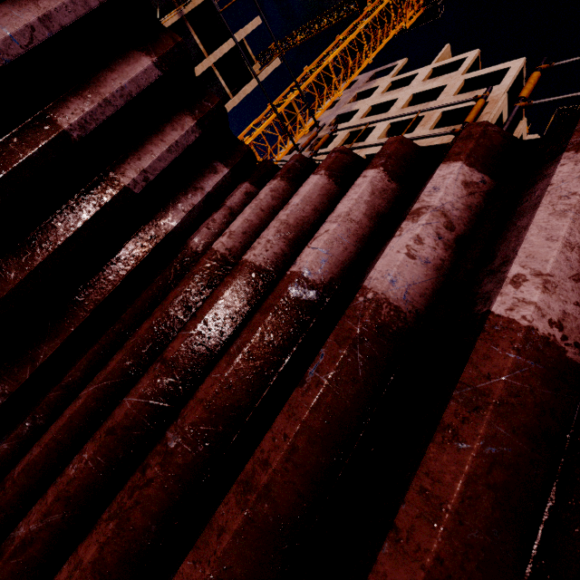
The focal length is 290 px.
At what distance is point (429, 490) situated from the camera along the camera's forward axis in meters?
0.77

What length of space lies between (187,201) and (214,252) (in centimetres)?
82

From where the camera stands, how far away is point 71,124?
208 cm

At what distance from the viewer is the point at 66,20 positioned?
6.42ft

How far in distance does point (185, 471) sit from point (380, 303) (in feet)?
3.70

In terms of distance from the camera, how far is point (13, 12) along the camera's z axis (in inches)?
72.7

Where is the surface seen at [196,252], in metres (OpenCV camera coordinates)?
(-0.86, -0.35, 2.67)

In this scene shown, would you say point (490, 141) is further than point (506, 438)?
Yes

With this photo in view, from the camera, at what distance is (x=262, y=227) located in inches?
95.3

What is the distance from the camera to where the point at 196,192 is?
2.83m

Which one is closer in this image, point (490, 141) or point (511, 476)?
point (511, 476)

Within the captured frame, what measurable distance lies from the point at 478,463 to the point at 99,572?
4.83 ft

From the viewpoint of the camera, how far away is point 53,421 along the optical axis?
2.17 meters

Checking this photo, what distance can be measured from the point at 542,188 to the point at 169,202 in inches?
107

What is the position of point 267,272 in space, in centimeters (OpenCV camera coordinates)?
(-15, -12, 195)

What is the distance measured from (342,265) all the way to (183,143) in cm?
197

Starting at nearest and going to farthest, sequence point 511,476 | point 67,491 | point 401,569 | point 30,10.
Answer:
point 401,569
point 511,476
point 67,491
point 30,10

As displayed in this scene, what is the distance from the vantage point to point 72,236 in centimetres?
222

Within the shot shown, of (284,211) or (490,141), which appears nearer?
(490,141)

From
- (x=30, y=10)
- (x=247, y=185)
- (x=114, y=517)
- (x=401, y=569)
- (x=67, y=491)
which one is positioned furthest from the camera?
(x=247, y=185)

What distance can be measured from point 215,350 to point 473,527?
1.41 m

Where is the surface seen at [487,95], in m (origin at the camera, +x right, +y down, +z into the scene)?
(1.75, -1.72, 2.57)

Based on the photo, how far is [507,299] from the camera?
970mm
